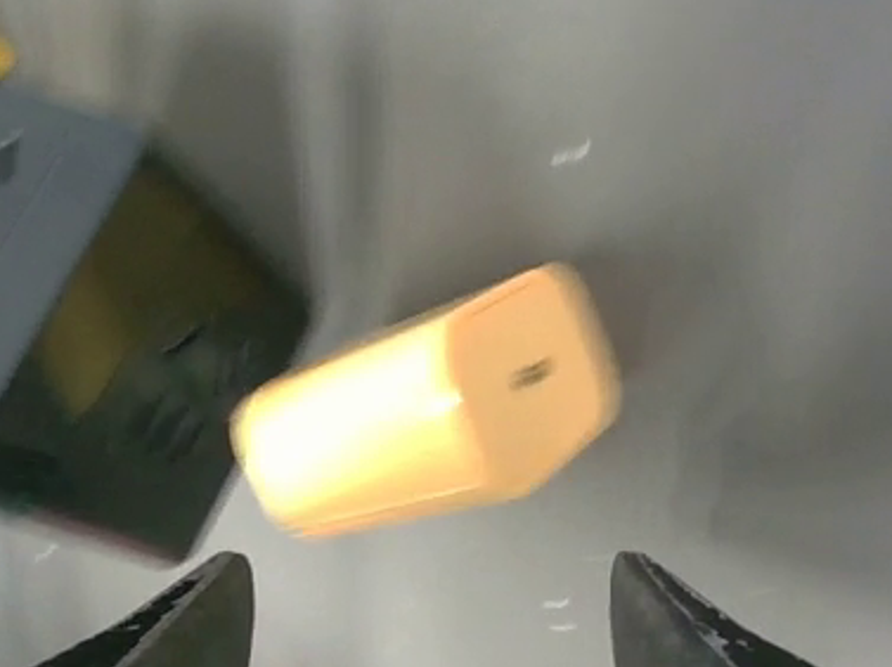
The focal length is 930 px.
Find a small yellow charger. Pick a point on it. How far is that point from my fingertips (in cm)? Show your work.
Where the fingertips would meet: pixel (430, 574), depth ≈ 14.9 cm
Small yellow charger: pixel (431, 405), depth ≈ 12.5 cm
Forward = object depth − fingertip depth = 12.5 − 14.9 = -2.4 cm
Right of the fingertips ≈ 0.1 cm
Down from the fingertips ≈ -2.6 cm
Straight-line distance = √(forward² + right² + down²) = √((-2.4)² + 0.1² + (-2.6)²) = 3.5 cm
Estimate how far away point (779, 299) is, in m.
0.136
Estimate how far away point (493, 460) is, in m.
0.128
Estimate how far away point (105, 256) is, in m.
0.129
